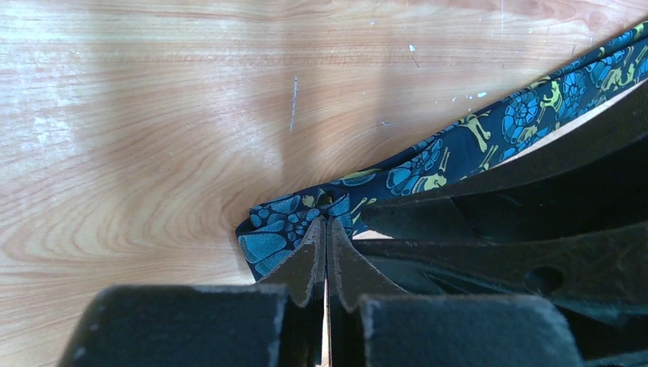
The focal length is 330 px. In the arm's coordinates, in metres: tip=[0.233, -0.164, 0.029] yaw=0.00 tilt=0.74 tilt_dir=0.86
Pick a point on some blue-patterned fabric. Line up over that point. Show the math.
Blue-patterned fabric: at (503, 129)
Where the gripper would land: (313, 214)
Offset right in the picture ≈ 0.140 m
Offset up in the picture ≈ 0.031 m
Picture right, in the arm's axes = (cos(yaw), sin(yaw)) = (cos(0.00), sin(0.00)) = (1.000, 0.000)
Picture up, in the arm's axes = (-sin(yaw), cos(yaw)) = (0.000, 1.000)
Move = offset right × picture right + offset up × picture up = 0.140 × (1.000, 0.000) + 0.031 × (0.000, 1.000) = (0.140, 0.031) m
Target = tip + move = (0.233, -0.164) + (0.140, 0.031) = (0.373, -0.133) m
Distance to move = √(0.140² + 0.031²) = 0.143 m
Lined up to begin with (within 0.02 m)? 0.143 ≥ 0.02, so no
